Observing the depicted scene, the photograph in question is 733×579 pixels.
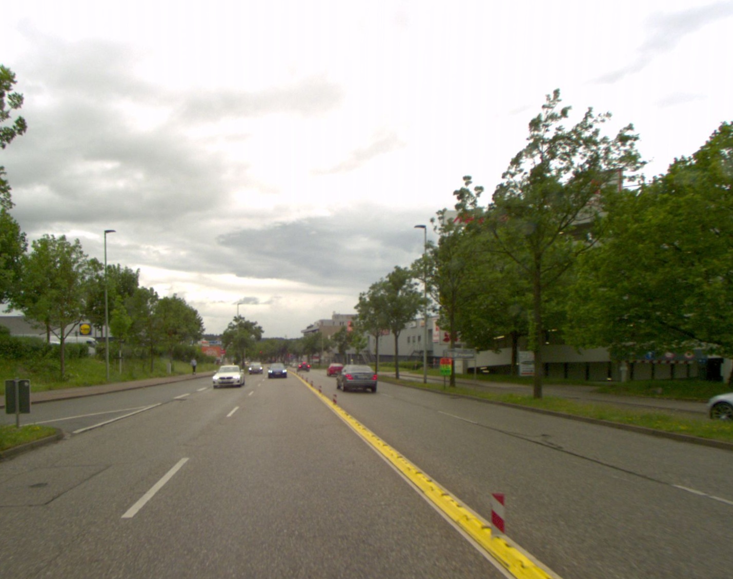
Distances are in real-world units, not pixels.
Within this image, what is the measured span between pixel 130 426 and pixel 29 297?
24.4 metres

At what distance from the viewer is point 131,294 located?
1912 inches

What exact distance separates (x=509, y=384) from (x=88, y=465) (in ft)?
105

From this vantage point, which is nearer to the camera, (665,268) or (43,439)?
(43,439)

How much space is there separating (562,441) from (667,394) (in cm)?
1611

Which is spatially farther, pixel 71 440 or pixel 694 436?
pixel 694 436

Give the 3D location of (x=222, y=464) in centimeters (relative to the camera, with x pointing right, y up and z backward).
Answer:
(-240, -286, -706)

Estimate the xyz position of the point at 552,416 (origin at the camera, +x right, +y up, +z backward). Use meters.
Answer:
(5.45, -3.94, -15.01)

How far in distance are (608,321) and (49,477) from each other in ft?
83.7

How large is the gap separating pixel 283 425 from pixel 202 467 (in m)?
4.85

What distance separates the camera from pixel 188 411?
49.7ft

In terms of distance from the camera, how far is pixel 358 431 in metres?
10.1

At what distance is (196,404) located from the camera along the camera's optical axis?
17.6 meters

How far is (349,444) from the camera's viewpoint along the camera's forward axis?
29.1 ft

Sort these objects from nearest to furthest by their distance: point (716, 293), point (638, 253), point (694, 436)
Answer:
point (694, 436)
point (716, 293)
point (638, 253)

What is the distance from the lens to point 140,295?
137 feet

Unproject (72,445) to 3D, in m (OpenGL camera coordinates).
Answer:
(-6.31, -3.27, -8.66)

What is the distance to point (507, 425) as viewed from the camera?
12975 mm

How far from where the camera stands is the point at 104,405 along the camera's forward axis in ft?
53.8

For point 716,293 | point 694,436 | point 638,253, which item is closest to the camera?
point 694,436

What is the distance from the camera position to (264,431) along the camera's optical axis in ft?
34.4

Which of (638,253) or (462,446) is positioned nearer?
(462,446)

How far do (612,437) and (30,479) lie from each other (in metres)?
12.0
